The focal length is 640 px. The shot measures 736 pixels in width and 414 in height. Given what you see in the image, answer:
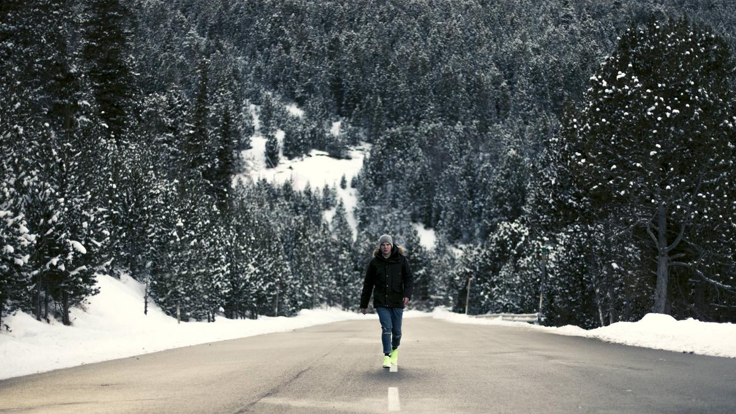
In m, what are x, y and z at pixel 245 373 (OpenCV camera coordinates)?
(-1.99, 2.71, 10.39)

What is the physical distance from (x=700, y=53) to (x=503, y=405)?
75.5 ft

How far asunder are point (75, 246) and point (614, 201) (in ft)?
73.5

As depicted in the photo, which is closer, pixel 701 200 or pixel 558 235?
pixel 701 200

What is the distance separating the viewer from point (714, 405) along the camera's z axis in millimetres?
6716

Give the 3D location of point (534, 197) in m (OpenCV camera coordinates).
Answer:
(11.58, -0.68, 44.11)

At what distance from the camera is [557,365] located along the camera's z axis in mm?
11304

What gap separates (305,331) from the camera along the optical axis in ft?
105

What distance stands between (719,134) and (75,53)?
53.9 meters

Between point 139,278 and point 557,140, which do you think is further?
point 139,278

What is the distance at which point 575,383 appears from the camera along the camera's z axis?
8.78 meters

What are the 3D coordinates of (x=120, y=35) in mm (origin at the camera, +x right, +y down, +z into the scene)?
(-24996, -17360, 66125)

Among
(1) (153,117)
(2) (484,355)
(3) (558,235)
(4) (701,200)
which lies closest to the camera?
(2) (484,355)

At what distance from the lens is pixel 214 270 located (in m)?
54.2

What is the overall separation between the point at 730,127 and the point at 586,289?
65.6ft

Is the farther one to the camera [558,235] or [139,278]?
[139,278]

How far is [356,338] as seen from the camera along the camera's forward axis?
22.7 metres

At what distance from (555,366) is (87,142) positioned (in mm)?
35500

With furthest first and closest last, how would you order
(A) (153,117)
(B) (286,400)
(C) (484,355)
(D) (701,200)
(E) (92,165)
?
1. (A) (153,117)
2. (E) (92,165)
3. (D) (701,200)
4. (C) (484,355)
5. (B) (286,400)

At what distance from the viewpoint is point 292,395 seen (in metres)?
7.80

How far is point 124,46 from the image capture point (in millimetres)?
67104

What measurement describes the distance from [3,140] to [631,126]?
861 inches

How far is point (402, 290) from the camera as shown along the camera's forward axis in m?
11.2
